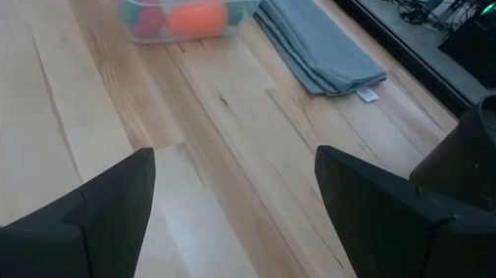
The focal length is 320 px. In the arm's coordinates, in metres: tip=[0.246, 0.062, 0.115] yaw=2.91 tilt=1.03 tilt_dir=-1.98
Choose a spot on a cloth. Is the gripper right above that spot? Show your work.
Cloth: at (332, 67)
Where the gripper would land: (163, 251)
Offset right in the image ≈ 0.184 m
Offset up in the image ≈ 0.213 m
Image right, in the arm's axes = (cos(yaw), sin(yaw)) = (cos(2.91), sin(2.91)) = (-0.973, 0.230)
Image up, in the arm's axes = (-sin(yaw), cos(yaw)) = (-0.230, -0.973)
Move = offset right * image right + offset up * image up = 0.184 * (-0.973, 0.230) + 0.213 * (-0.230, -0.973) = (-0.228, -0.165) m
New position = tip + move = (0.246, 0.062) + (-0.228, -0.165) = (0.018, -0.103) m
Length of the move = sqrt((-0.228)^2 + (-0.165)^2) = 0.281 m
Lined up (within 0.02 m)? 0.281 >= 0.02, so no
